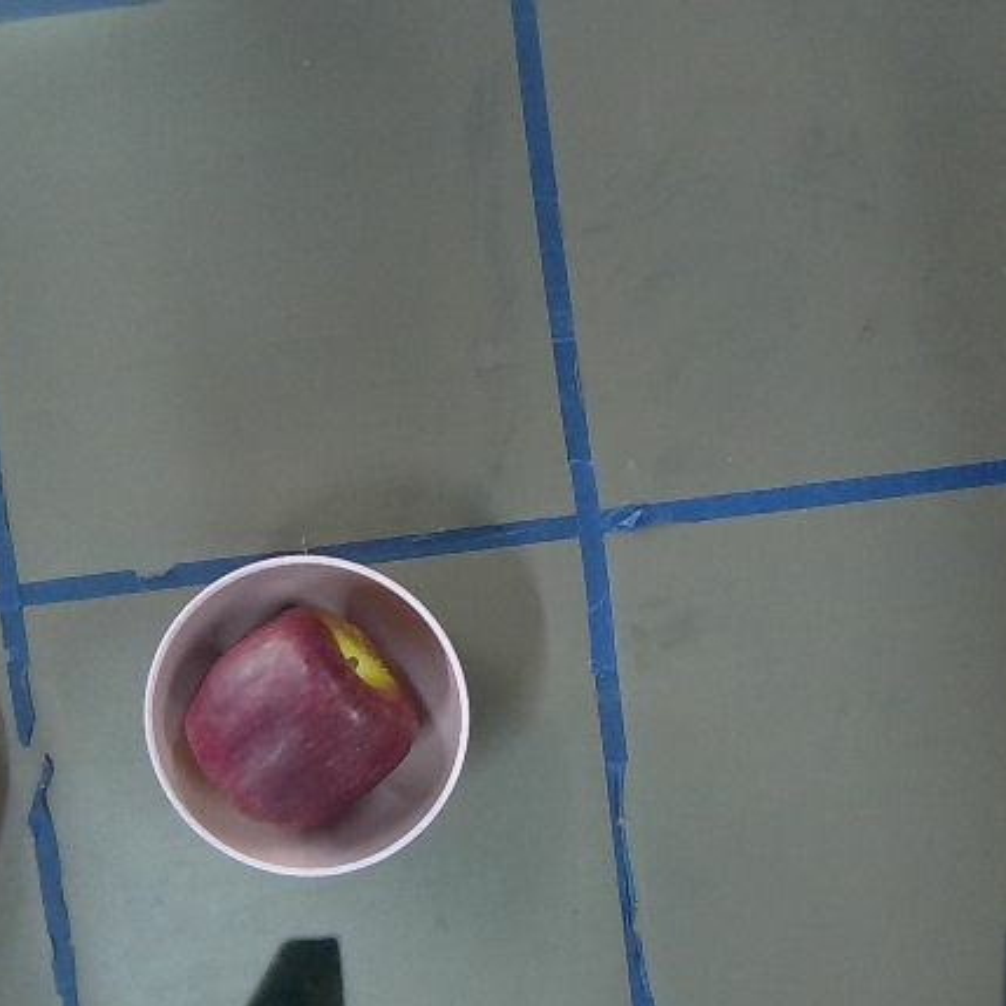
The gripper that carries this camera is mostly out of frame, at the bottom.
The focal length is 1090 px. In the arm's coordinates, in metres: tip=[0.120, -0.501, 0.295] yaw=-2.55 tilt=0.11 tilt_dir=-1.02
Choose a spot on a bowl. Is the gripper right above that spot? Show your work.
Bowl: at (446, 681)
Spot straight below the gripper: (619, 709)
Error right in the picture ≈ -0.068 m
Error up in the picture ≈ 0.015 m
Picture right, in the arm's axes = (cos(yaw), sin(yaw)) = (cos(-2.55), sin(-2.55)) = (-0.830, -0.558)
Picture up, in the arm's axes = (-sin(yaw), cos(yaw)) = (0.558, -0.830)
Move = error right · picture right + error up · picture up = -0.068 · (-0.830, -0.558) + 0.015 · (0.558, -0.830) = (0.065, 0.025) m
New position = tip + move = (0.120, -0.501) + (0.065, 0.025) = (0.185, -0.476) m
Length of the move = √(0.065² + 0.025²) = 0.070 m
Lined up (within 0.02 m)? 0.070 ≥ 0.02, so no
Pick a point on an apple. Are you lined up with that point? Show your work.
Apple: at (303, 721)
Spot straight below the gripper: (619, 709)
Error right in the picture ≈ -0.114 m
Error up in the picture ≈ 0.006 m
Picture right, in the arm's axes = (cos(yaw), sin(yaw)) = (cos(-2.55), sin(-2.55)) = (-0.830, -0.558)
Picture up, in the arm's axes = (-sin(yaw), cos(yaw)) = (0.558, -0.830)
Move = error right · picture right + error up · picture up = -0.114 · (-0.830, -0.558) + 0.006 · (0.558, -0.830) = (0.098, 0.059) m
New position = tip + move = (0.120, -0.501) + (0.098, 0.059) = (0.218, -0.442) m
Length of the move = √(0.098² + 0.059²) = 0.114 m
Lined up (within 0.02 m)? 0.114 ≥ 0.02, so no
